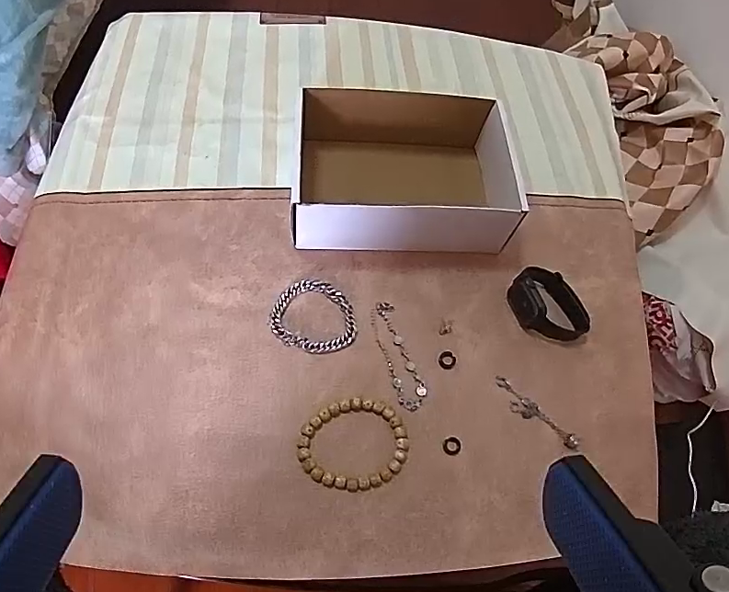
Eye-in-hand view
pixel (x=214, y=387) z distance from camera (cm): 41.3
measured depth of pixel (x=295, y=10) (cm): 124.1
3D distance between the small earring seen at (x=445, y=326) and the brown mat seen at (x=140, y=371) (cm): 24.5
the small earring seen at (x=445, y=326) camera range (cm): 45.4
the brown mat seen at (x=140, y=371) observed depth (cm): 40.9
